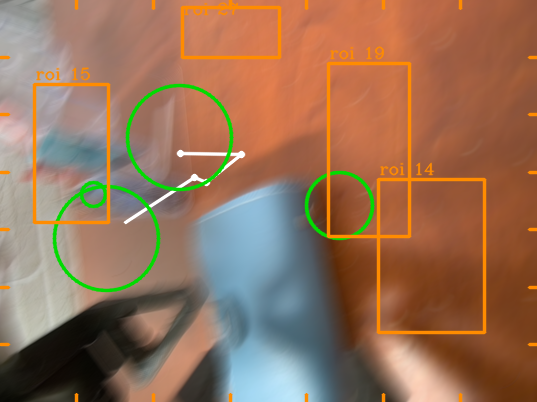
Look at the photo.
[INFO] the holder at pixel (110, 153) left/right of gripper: left
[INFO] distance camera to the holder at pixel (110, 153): 169 mm
